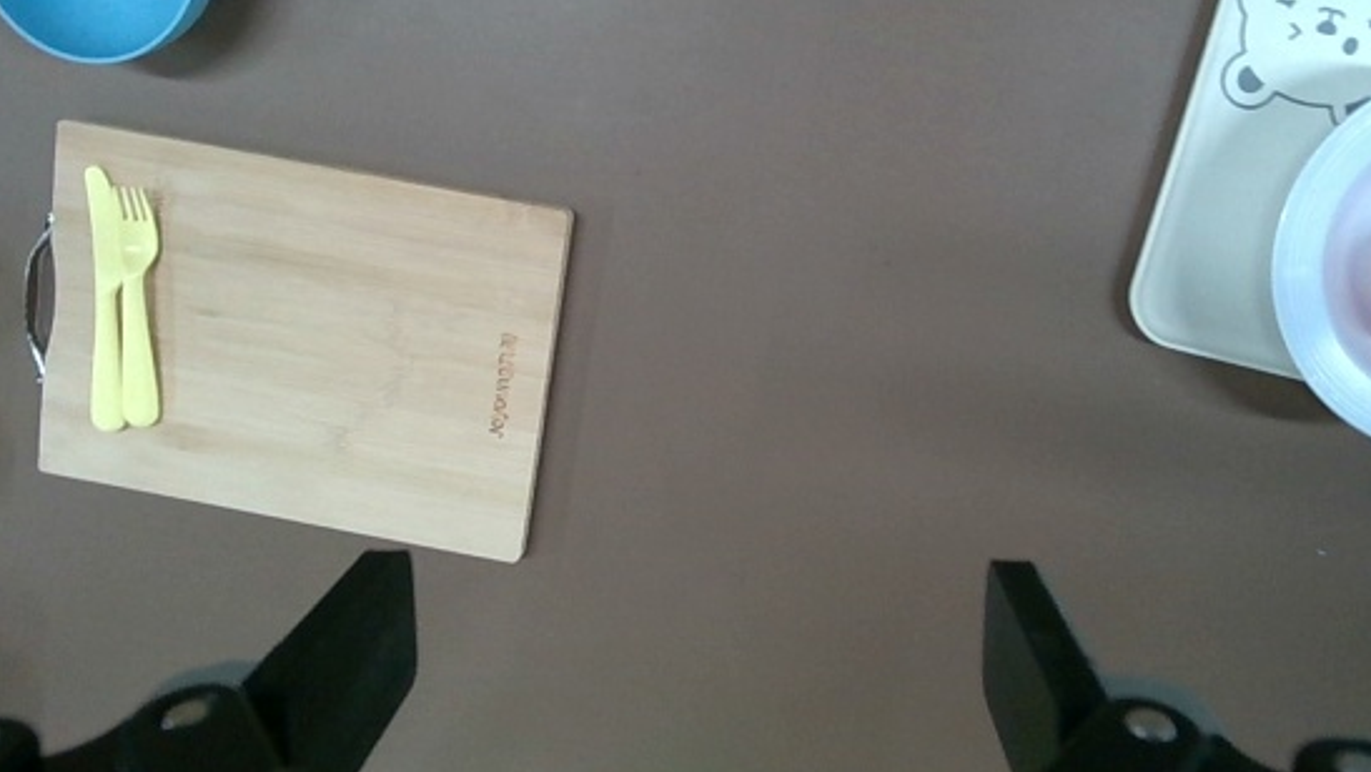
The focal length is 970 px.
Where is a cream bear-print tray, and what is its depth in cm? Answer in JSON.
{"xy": [1332, 16], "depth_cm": 57.9}
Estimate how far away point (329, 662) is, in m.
0.121
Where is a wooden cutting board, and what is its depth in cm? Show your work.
Position in the image: (357, 324)
Edge pixels: (55, 299), (546, 387)
Size in the image = √((546 − 55)² + (387 − 299)²) = 499 px
True size ≈ 32.7 cm
Distance = focal length × true size ÷ size in the image = 970 × 32.7 ÷ 499 = 63.6 cm
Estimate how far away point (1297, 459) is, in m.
0.626
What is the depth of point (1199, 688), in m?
0.650
